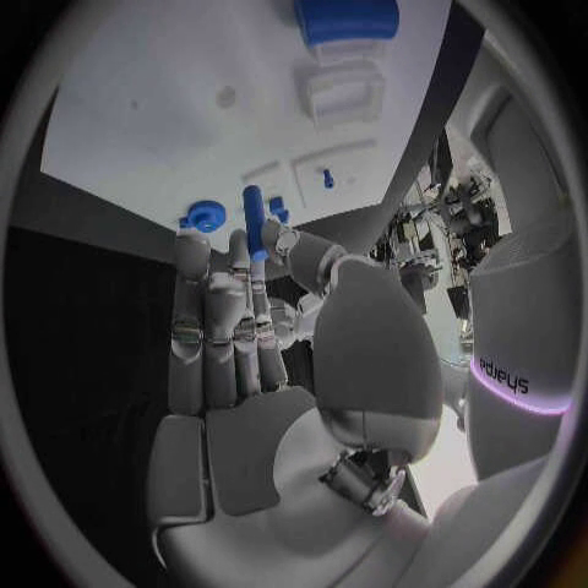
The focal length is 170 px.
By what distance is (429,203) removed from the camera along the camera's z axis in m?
1.718

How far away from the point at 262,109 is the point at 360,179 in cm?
17.9

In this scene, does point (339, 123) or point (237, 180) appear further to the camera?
point (237, 180)

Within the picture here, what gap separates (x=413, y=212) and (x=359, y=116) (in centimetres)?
135.2

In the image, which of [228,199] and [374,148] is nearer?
[374,148]

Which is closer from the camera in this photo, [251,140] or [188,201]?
[251,140]

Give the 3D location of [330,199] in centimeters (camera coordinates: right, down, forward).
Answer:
(6.9, -13.4, 27.4)

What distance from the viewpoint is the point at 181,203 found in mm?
198

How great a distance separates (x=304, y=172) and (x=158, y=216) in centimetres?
23.0

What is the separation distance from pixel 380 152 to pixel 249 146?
0.173m

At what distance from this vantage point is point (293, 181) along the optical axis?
0.217m

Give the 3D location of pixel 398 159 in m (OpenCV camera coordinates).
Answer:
(0.164, -0.162, 0.190)

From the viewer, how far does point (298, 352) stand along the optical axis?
2.341 m

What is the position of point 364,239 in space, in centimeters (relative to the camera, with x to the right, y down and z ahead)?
(24.9, -14.4, 52.2)

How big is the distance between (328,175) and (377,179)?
10.8cm

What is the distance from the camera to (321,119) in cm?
13.2

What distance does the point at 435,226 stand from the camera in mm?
2007

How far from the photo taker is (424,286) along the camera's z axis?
1164 millimetres

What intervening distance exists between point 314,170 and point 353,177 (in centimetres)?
6.9

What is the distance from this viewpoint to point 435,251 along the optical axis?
1.030m

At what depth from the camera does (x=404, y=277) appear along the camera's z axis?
114.9 cm

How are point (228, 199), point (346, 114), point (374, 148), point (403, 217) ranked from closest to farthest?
point (346, 114) → point (374, 148) → point (228, 199) → point (403, 217)

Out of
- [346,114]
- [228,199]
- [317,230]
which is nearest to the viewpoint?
[346,114]
